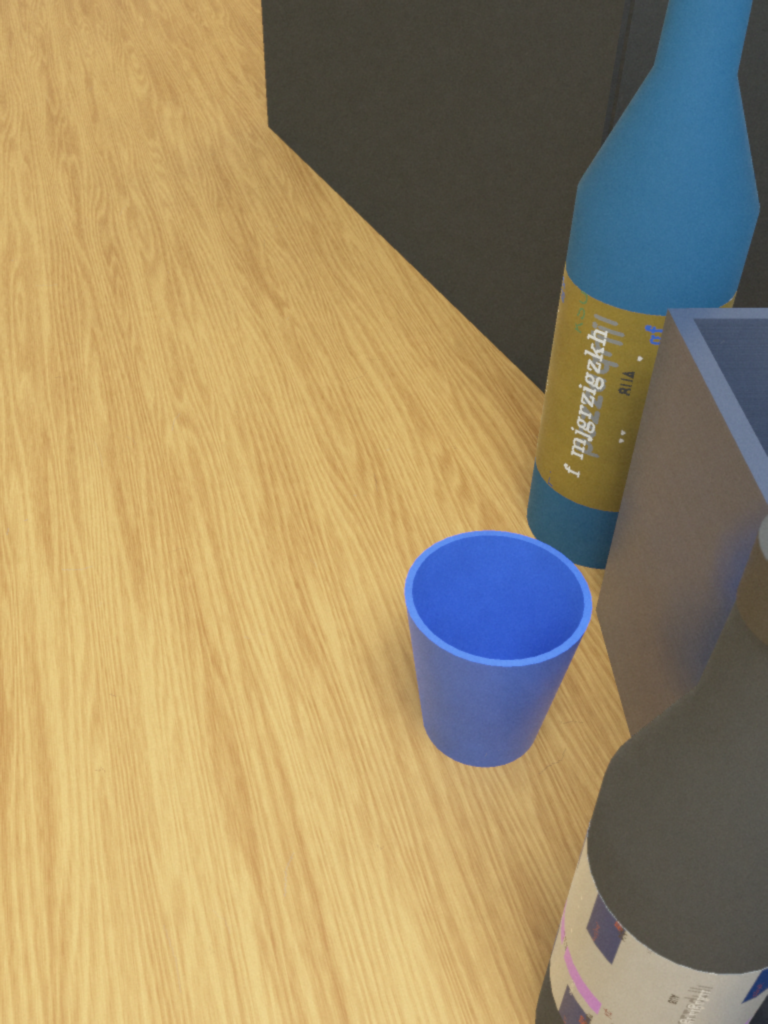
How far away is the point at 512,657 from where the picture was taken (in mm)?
445

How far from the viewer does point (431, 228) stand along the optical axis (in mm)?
714

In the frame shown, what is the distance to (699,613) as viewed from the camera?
35.1cm

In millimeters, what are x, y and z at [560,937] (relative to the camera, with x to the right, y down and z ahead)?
(54, 130, 302)

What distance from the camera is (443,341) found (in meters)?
0.68

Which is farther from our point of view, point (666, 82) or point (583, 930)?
point (666, 82)

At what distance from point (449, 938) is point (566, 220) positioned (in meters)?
0.39

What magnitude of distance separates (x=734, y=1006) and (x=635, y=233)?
0.28 m

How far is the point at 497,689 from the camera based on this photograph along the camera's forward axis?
14.71 inches

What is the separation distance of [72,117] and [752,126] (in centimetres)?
69.1

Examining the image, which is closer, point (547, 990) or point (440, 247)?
point (547, 990)

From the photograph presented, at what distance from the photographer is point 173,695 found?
1.469 feet

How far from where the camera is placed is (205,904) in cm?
37.4

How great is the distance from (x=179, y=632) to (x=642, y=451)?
9.11 inches

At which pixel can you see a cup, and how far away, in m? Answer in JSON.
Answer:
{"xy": [498, 620], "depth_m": 0.438}

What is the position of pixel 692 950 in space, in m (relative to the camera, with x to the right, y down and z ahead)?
(0.075, 0.106, 0.240)

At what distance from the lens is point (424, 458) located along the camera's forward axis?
58.2 centimetres

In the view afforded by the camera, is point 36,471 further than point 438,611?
Yes
